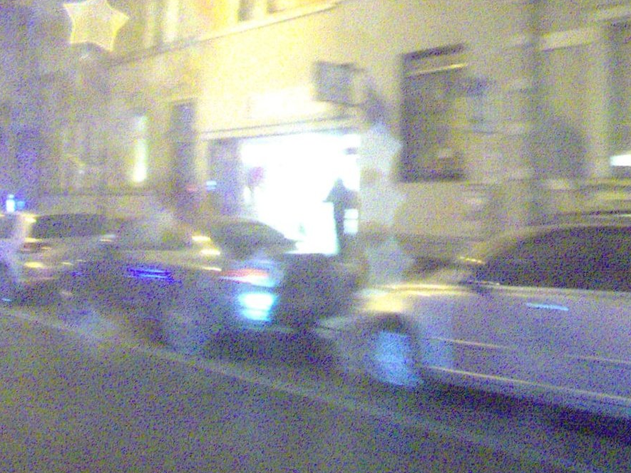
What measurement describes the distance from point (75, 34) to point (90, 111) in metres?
2.58

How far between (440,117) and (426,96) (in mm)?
476

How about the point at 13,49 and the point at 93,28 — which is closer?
the point at 93,28

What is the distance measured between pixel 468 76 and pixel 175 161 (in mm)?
8685

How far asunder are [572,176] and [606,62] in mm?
1546

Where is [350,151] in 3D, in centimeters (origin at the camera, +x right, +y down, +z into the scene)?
(69, -159, 1368)

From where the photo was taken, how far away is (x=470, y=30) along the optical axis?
409 inches

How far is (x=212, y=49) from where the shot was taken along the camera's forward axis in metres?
16.1

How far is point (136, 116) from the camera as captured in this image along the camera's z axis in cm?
1928

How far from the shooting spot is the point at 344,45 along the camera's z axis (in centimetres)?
1253

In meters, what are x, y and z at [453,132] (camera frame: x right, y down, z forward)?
(2.32, -1.70, 11.65)

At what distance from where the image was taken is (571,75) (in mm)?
9235

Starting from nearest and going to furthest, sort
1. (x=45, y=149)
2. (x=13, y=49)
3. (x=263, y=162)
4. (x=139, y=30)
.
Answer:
(x=263, y=162)
(x=139, y=30)
(x=45, y=149)
(x=13, y=49)

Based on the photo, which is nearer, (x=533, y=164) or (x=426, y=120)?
(x=533, y=164)

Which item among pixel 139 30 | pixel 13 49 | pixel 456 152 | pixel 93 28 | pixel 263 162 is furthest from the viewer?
pixel 13 49

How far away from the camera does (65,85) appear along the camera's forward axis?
2181 cm

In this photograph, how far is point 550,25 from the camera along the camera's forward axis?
948 centimetres

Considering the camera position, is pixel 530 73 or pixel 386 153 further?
pixel 386 153

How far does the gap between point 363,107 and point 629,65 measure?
4.74 metres

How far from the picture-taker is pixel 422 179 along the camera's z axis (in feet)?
37.6

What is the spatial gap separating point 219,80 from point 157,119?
281 centimetres

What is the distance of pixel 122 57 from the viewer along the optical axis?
769 inches

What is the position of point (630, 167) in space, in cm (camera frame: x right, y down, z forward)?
(412, -87, 882)
